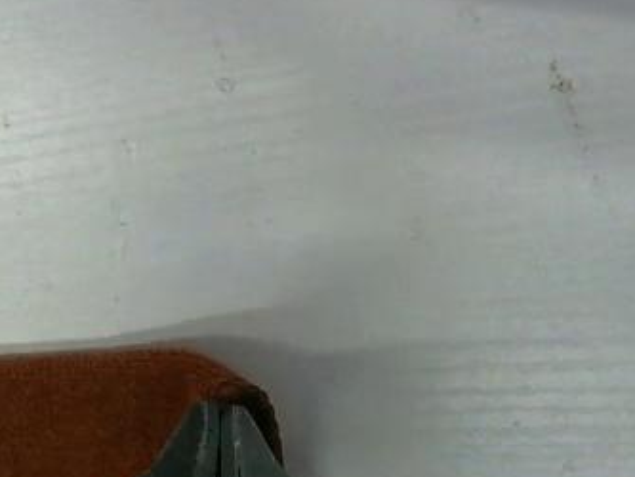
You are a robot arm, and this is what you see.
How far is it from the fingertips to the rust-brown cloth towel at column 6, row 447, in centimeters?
Measured from the fingertips, the rust-brown cloth towel at column 6, row 447 is 6.2 centimeters away.

